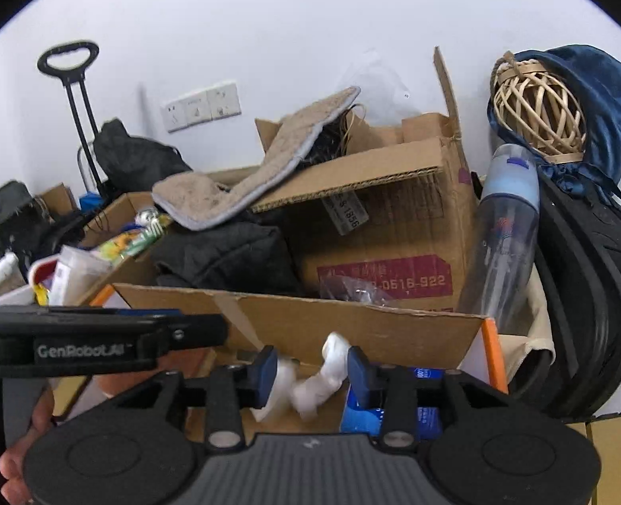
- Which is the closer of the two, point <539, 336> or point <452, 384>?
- point <452, 384>
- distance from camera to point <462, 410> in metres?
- about 0.059m
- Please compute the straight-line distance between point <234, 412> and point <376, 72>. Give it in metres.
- about 0.613m
